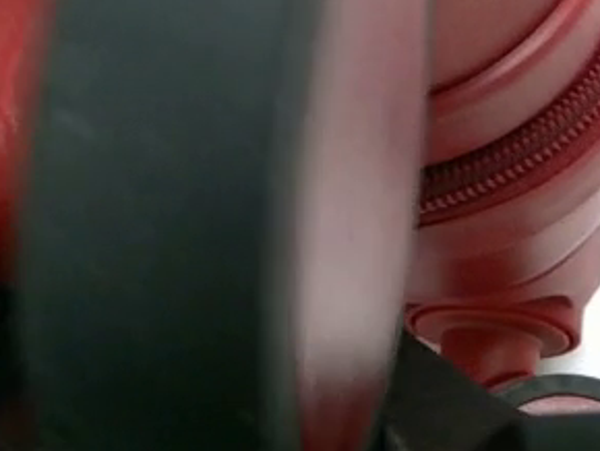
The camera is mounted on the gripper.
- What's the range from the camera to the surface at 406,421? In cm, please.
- 7.6 cm.
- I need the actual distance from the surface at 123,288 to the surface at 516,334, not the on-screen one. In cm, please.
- 19.8 cm.
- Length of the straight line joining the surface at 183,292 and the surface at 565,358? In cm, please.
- 20.8 cm.
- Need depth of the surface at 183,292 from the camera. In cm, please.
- 5.6 cm.
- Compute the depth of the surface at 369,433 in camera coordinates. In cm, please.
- 7.6 cm.
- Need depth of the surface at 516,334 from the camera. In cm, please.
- 23.7 cm.
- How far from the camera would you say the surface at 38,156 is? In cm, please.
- 5.7 cm.
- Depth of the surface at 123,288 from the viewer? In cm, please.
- 5.6 cm.
